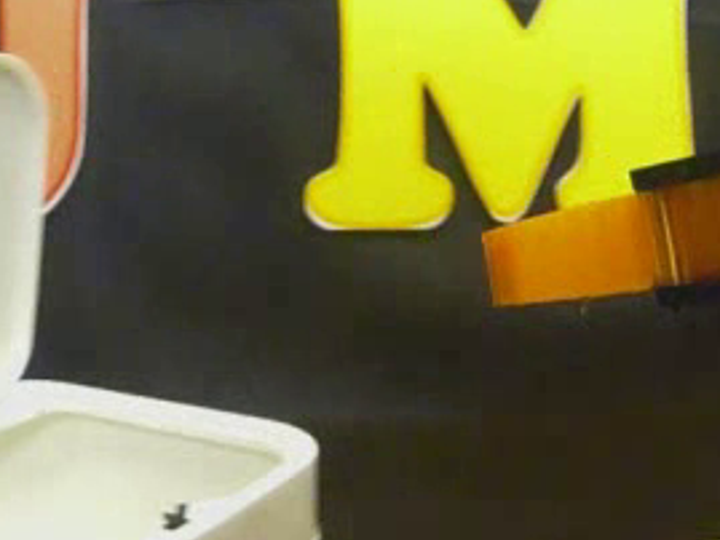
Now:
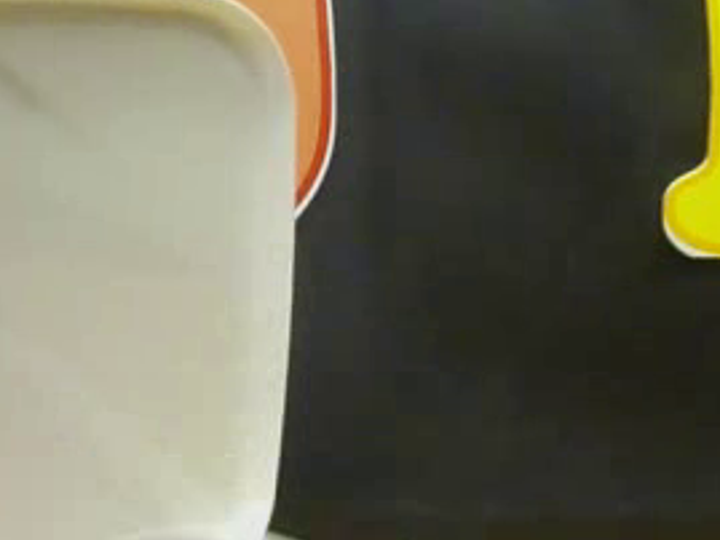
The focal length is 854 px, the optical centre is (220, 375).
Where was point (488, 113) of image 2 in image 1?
[182, 133]
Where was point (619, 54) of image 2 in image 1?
[277, 92]
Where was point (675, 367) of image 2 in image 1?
[316, 307]
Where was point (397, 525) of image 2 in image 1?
hidden
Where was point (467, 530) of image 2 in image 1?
hidden
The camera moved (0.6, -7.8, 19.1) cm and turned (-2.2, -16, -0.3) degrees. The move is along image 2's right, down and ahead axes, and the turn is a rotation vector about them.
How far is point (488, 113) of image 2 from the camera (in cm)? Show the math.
In image 1: (182, 133)
Lens distortion: too large to triangulate
Depth by eye ≈ 40.5 cm
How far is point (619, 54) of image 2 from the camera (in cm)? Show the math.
In image 1: (277, 92)
Lens distortion: too large to triangulate
Depth by eye ≈ 37.4 cm
